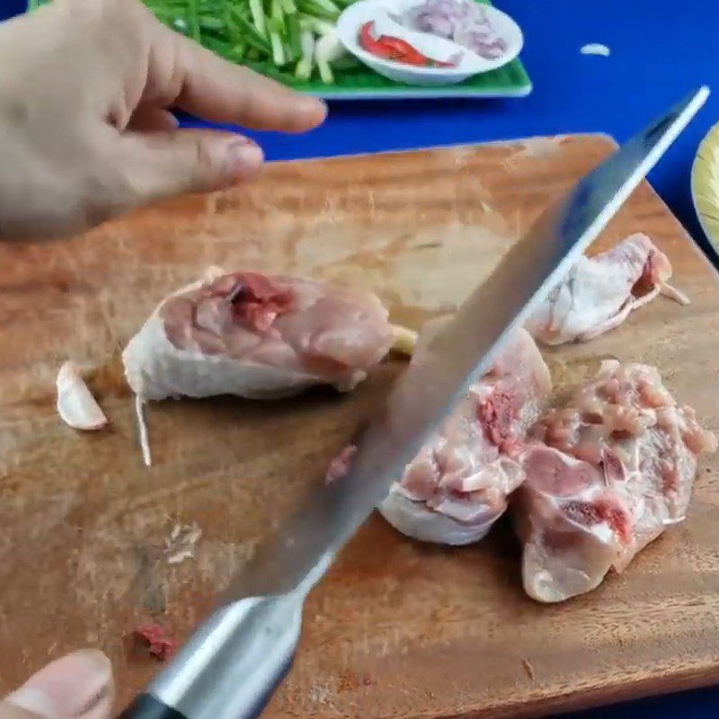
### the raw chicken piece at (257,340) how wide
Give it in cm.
Maybe 4.7 centimetres.

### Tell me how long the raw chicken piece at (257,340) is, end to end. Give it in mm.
Around 110 millimetres, longest side.

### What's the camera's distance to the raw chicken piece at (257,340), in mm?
Roughly 579 millimetres from the viewpoint.

